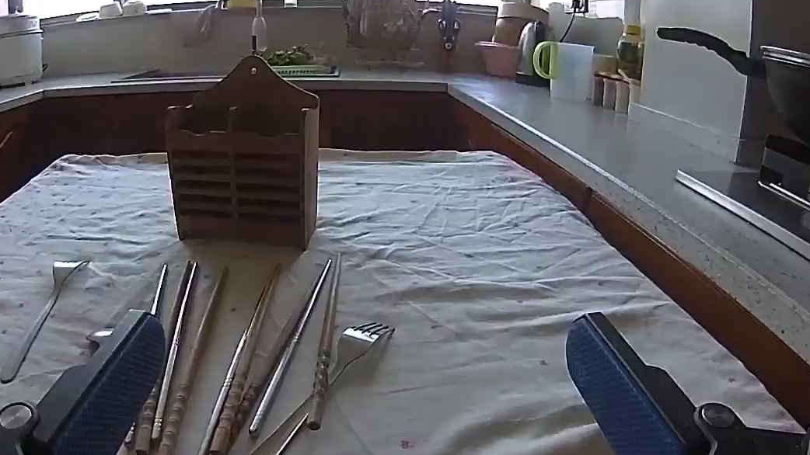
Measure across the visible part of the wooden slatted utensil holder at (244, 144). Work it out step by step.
Actual span: about 18.9 cm
Edge pixels: (238, 239), (243, 59)
Apparent span = sqrt((243 - 238)^2 + (239 - 59)^2) = 180 px
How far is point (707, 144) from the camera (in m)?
0.704
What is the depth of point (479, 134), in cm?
114.5
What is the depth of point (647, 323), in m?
0.328
